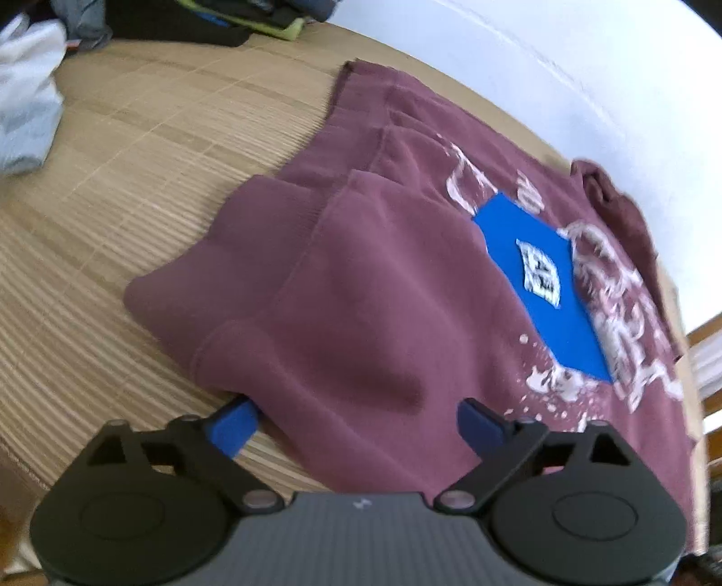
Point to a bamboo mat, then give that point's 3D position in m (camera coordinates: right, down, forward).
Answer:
[136,180], at (-0.189, -0.104, 0.212)

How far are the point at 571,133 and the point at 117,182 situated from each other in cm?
80.7

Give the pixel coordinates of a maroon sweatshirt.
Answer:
[384, 271]

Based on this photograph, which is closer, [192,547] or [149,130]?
[192,547]

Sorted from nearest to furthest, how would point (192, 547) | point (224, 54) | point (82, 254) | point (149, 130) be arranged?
point (192, 547) → point (82, 254) → point (149, 130) → point (224, 54)

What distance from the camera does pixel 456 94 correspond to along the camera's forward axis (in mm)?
542

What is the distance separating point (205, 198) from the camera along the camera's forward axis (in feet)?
0.762

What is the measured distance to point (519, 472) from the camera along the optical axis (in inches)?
2.64

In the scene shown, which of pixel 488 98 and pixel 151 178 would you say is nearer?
pixel 151 178

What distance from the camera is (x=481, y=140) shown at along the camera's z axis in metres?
0.411

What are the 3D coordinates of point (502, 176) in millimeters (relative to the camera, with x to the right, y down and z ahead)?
(177, -170, 387)

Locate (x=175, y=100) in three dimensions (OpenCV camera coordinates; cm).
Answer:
(-20.9, -22.6, 26.8)

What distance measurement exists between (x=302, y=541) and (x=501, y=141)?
55.1cm

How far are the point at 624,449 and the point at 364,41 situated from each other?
30.00 inches

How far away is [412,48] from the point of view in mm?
539

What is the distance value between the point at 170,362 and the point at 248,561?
6.48 inches

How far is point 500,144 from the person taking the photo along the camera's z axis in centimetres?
44.3

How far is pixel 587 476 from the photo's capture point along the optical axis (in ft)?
0.181

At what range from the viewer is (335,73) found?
16.06 inches

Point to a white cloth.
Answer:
(27, 90)
